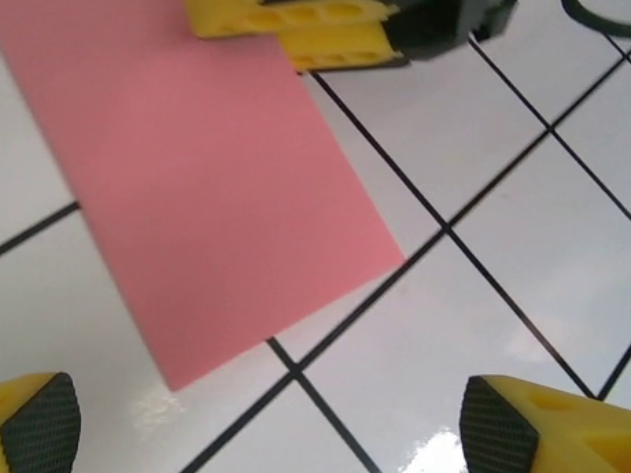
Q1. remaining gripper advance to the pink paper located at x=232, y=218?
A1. About 4.0 in

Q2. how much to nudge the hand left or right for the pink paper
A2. 0.5 in to the left

